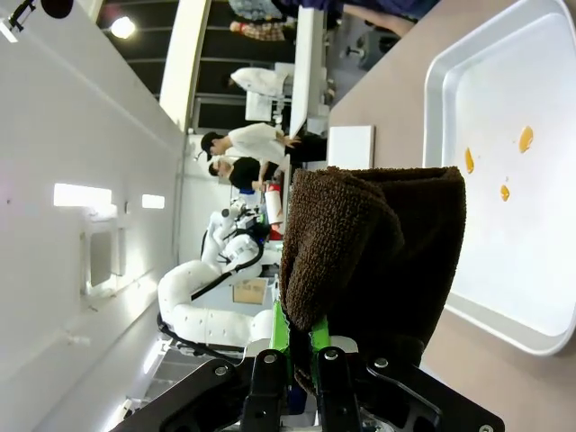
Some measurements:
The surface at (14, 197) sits 157.7 cm from the camera.
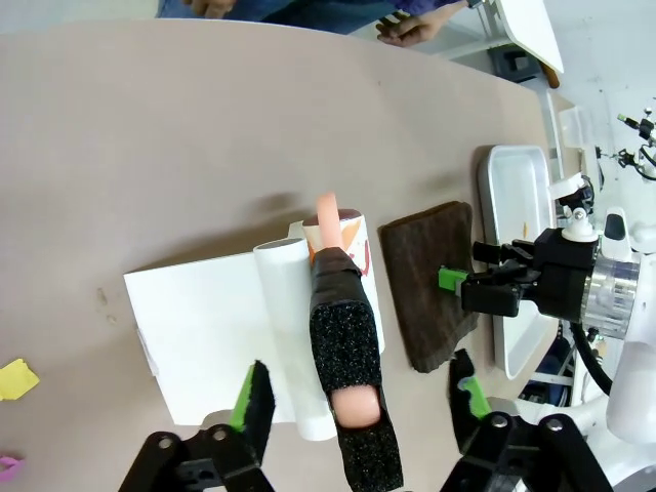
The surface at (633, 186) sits 229.0 cm from the camera.
